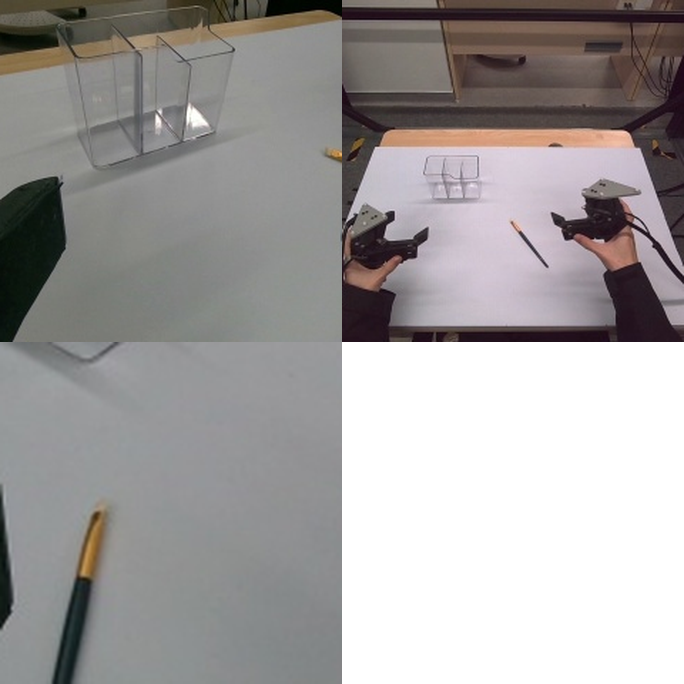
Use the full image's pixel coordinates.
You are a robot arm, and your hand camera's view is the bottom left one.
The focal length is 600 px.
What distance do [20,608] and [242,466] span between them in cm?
12.2

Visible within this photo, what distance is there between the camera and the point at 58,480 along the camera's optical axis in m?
0.296

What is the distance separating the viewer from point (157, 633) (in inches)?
9.69

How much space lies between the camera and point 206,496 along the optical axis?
28.5 cm

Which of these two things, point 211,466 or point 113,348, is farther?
point 113,348

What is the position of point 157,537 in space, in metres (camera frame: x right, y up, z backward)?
(-0.005, -0.011, -0.273)

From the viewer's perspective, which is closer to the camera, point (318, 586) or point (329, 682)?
point (329, 682)

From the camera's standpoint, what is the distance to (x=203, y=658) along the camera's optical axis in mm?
239

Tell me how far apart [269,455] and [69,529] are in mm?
105

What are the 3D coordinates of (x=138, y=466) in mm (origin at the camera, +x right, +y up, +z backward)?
(-16, 24, -298)

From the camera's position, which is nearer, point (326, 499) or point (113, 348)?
point (326, 499)

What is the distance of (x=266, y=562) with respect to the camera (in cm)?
26.3

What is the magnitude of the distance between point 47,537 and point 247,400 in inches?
5.13

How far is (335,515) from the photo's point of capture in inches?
10.85

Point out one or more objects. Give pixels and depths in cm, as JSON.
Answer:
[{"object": "brush", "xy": [64, 646], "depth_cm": 24.2}]

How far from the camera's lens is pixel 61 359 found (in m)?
0.350

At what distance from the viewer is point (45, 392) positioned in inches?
13.12

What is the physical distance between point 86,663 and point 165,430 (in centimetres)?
12.8
